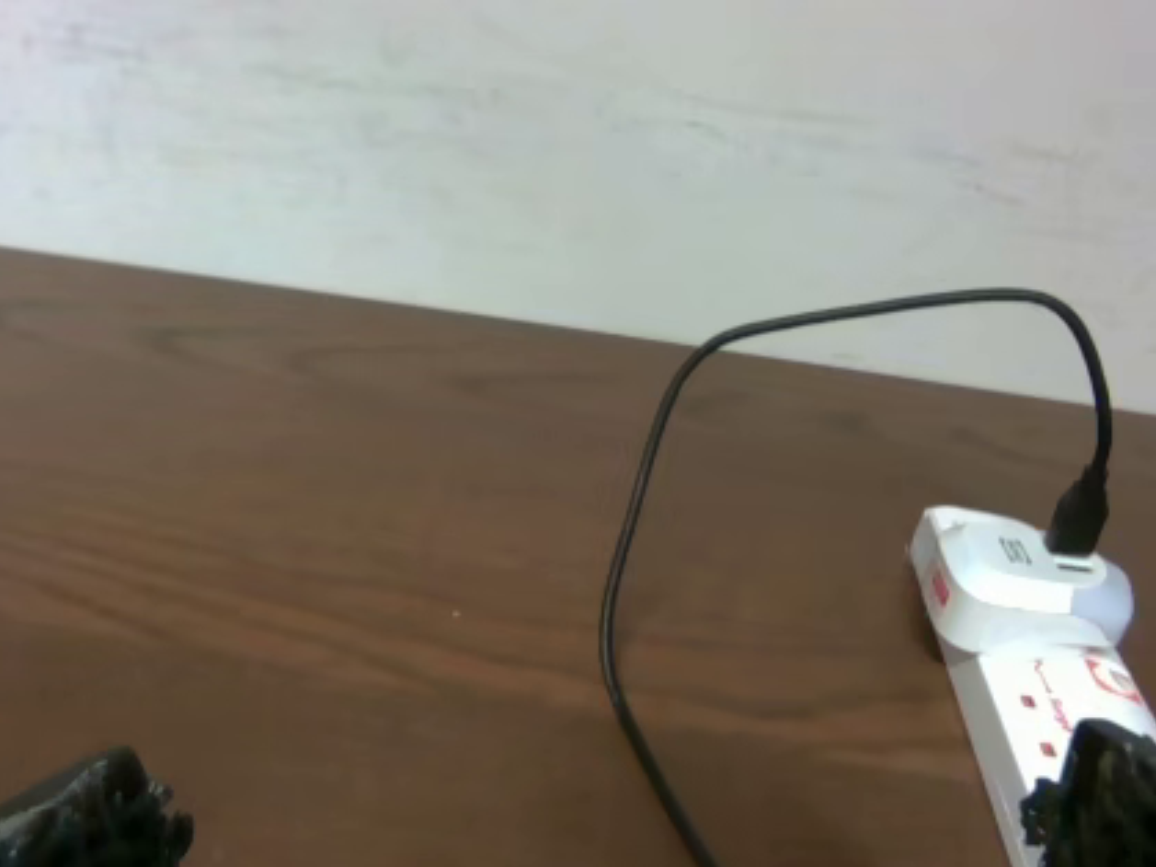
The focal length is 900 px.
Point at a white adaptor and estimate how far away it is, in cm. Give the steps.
Location: (1030, 608)
Opposite edges: (971, 737), (1133, 684)
Apparent span = √((1133 − 971)² + (737 − 684)²) = 170 px
Real span ≈ 6.5 cm
Distance from the camera = focal length × real span / apparent span = 900 × 6.5 / 170 = 34.4 cm
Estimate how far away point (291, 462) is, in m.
0.446
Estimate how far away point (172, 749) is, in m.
0.293
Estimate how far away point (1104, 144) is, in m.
0.517
